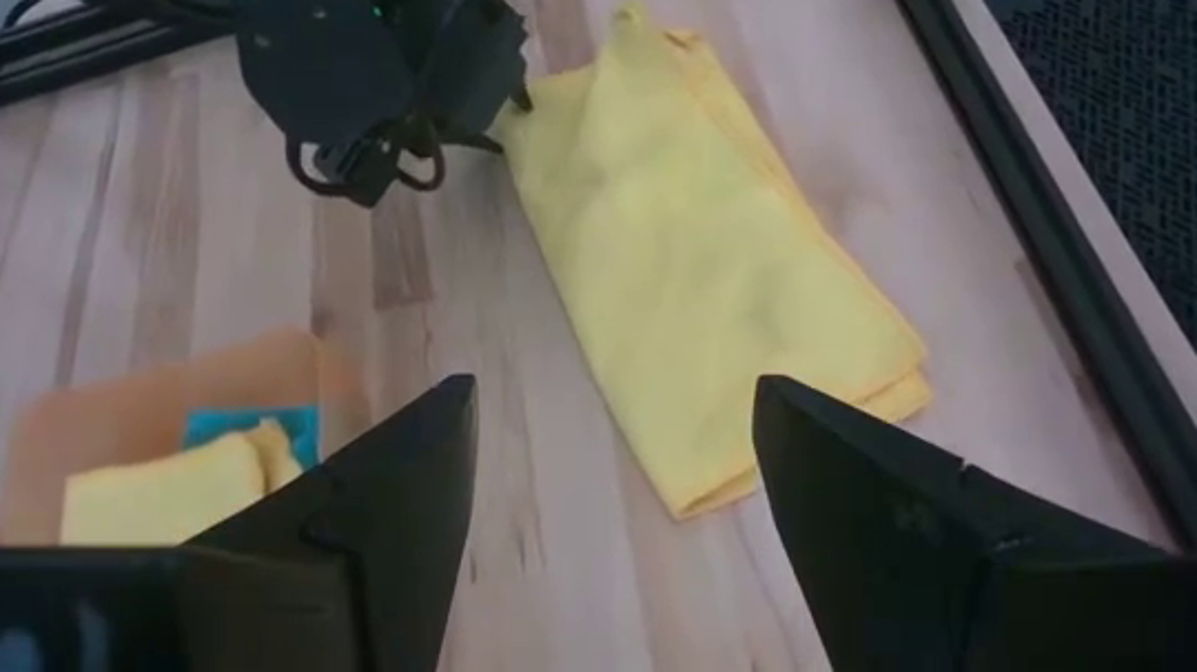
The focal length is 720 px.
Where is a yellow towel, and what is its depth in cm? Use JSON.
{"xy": [714, 293], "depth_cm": 39.7}
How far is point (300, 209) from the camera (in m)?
0.495
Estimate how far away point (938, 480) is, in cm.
7.0
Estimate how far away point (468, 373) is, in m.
0.412
